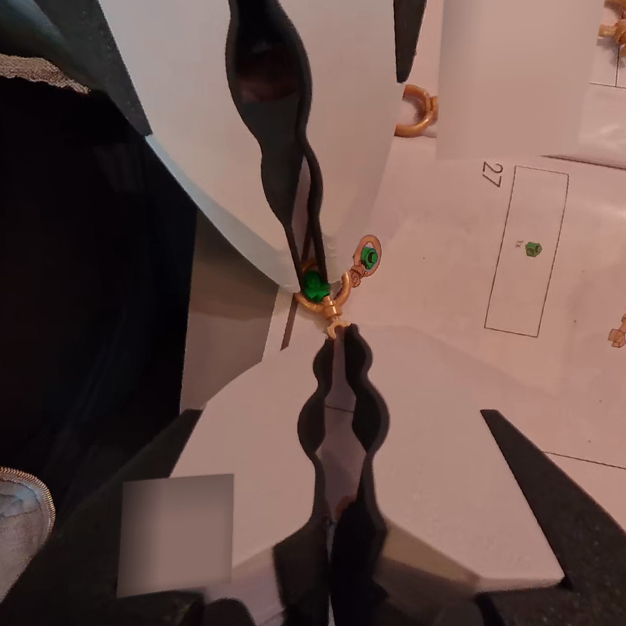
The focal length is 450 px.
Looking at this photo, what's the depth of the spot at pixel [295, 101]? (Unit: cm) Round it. Close to 17 centimeters.
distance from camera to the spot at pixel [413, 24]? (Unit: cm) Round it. The depth is 11 centimeters.
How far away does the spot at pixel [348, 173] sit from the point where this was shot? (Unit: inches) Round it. It's about 5 inches away.
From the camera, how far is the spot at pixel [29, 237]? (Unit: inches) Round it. Its depth is about 9 inches.
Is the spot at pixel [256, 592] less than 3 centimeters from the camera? nope
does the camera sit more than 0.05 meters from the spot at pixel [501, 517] yep
